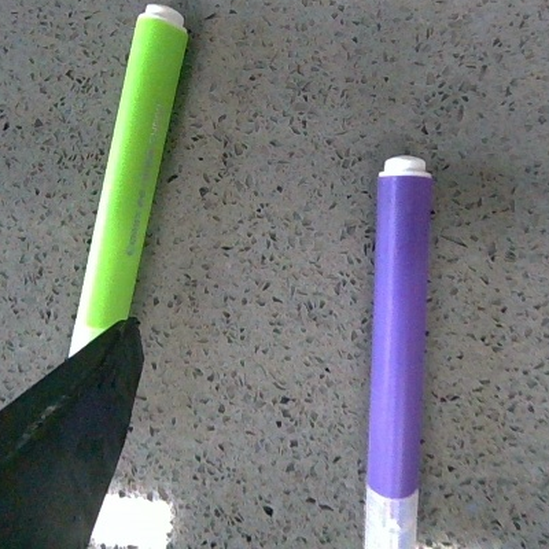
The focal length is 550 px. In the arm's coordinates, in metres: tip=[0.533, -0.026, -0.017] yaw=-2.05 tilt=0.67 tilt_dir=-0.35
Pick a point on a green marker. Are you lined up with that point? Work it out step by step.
Green marker: at (161, 34)
Spot straight below the gripper: (352, 328)
Gap right in the image ~ -0.058 m
Gap up in the image ~ 0.085 m
Image right, in the arm's axes = (cos(yaw), sin(yaw)) = (cos(-2.05), sin(-2.05)) = (-0.461, -0.887)
Image up, in the arm's axes = (-sin(yaw), cos(yaw)) = (0.887, -0.461)
Move = gap right * image right + gap up * image up = -0.058 * (-0.461, -0.887) + 0.085 * (0.887, -0.461) = (0.102, 0.012) m
New position = tip + move = (0.533, -0.026) + (0.102, 0.012) = (0.635, -0.014) m
Length of the move = sqrt(0.102**2 + 0.012**2) = 0.103 m
Lined up (within 0.02 m)? 0.103 >= 0.02, so no
